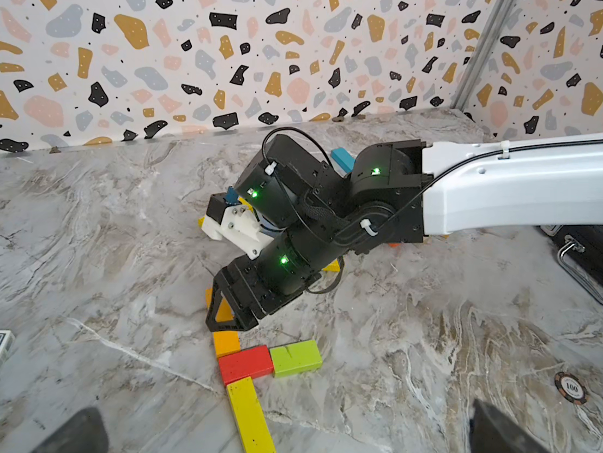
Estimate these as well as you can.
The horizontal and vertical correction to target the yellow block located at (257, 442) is 29 mm to the left and 279 mm down.
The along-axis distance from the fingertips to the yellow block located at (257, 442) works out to 179 mm.
